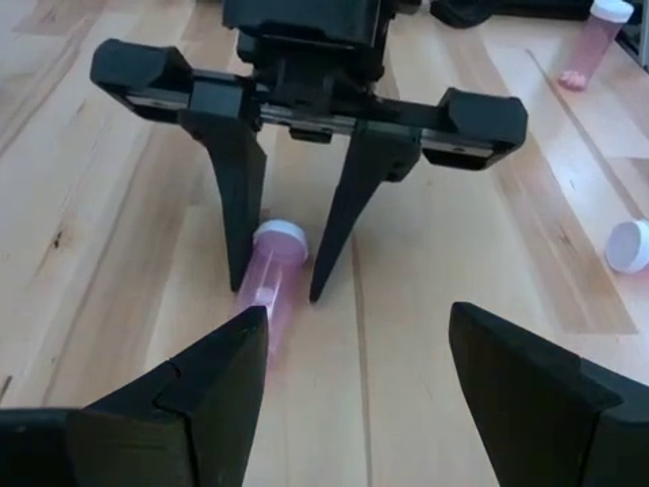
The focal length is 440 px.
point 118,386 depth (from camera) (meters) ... 0.167
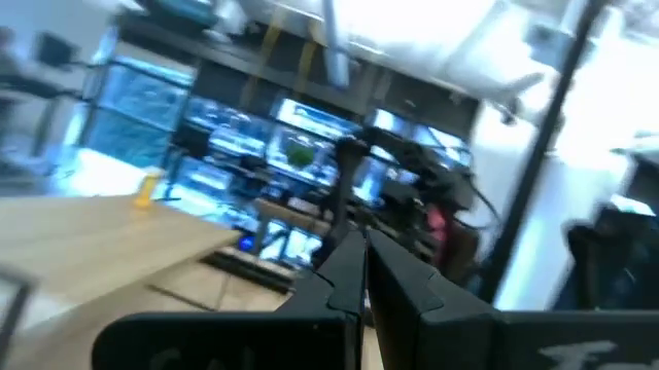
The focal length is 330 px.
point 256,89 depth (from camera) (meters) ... 4.329
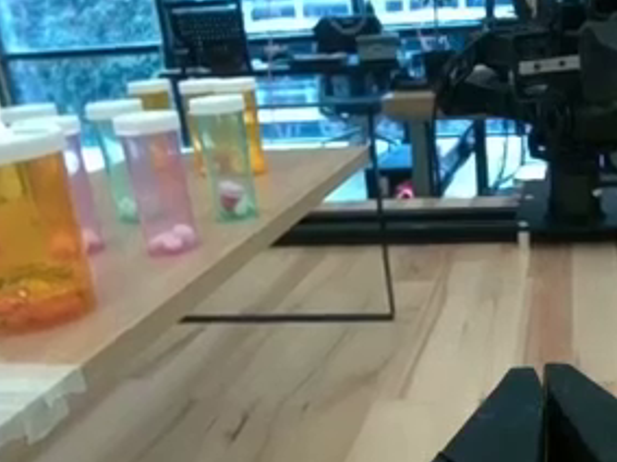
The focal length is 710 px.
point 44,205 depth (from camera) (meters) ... 0.270
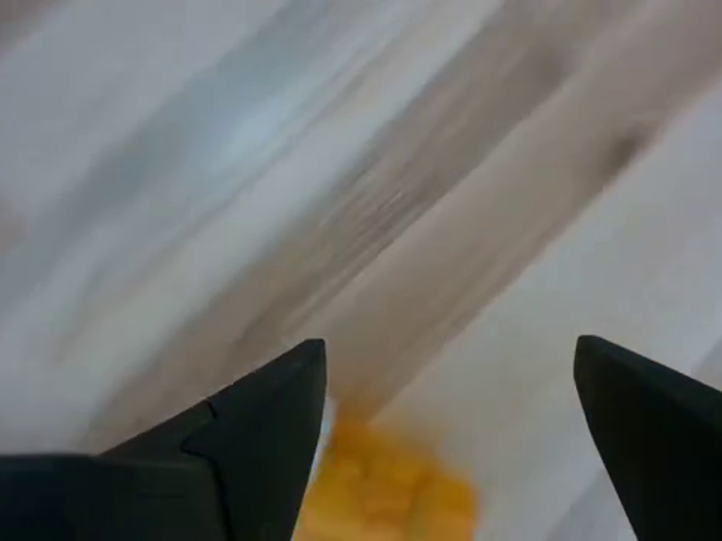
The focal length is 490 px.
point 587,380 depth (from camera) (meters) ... 0.097
